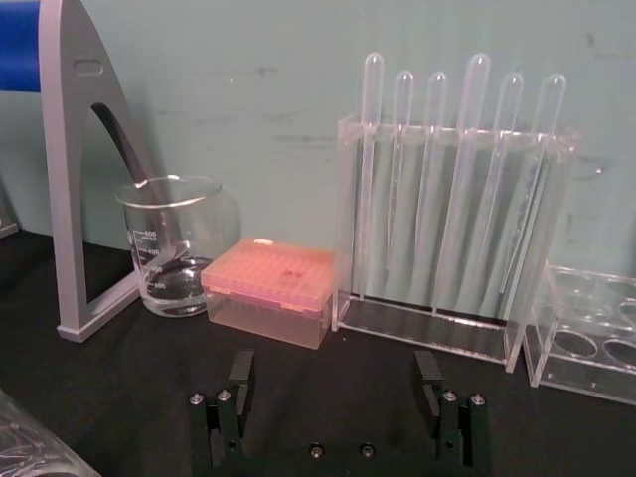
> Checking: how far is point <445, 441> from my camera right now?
124 millimeters
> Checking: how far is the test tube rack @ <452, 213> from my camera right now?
343 millimeters
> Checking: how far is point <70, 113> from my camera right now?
303 millimeters
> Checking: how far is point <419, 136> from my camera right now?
302 millimeters
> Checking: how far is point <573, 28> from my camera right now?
268 millimeters
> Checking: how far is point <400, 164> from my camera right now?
345 millimeters
